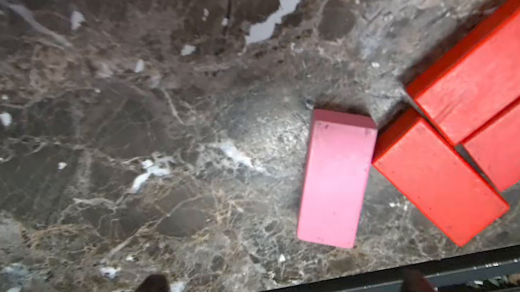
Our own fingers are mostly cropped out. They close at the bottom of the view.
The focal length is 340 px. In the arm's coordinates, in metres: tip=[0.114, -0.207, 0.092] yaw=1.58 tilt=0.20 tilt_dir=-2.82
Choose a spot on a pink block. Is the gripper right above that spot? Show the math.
Pink block: pixel (336, 179)
Spot straight below the gripper: (291, 156)
Error right in the image ≈ 0.021 m
Error up in the image ≈ -0.003 m
Image right, in the arm's axes = (cos(yaw), sin(yaw)) = (cos(1.58), sin(1.58)) = (-0.009, 1.000)
Image up, in the arm's axes = (-sin(yaw), cos(yaw)) = (-1.000, -0.009)
Move = error right × image right + error up × image up = 0.021 × (-0.009, 1.000) + (-0.003) × (-1.000, -0.009) = (0.003, 0.021) m
Target = tip + move = (0.114, -0.207) + (0.003, 0.021) = (0.117, -0.186) m
Length of the move = √(0.003² + 0.021²) = 0.021 m
Lined up (within 0.02 m)? 0.021 ≥ 0.02, so no
